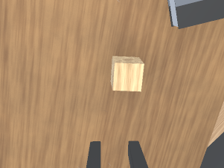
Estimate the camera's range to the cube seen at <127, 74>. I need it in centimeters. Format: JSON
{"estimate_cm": 27.5}
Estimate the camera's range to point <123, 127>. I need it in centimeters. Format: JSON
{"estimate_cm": 33.9}
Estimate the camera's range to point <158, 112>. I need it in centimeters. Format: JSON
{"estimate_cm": 33.5}
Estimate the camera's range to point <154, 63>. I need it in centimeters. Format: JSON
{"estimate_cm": 31.0}
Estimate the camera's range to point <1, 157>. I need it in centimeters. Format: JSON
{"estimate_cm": 34.0}
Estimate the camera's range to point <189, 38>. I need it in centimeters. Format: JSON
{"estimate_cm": 30.2}
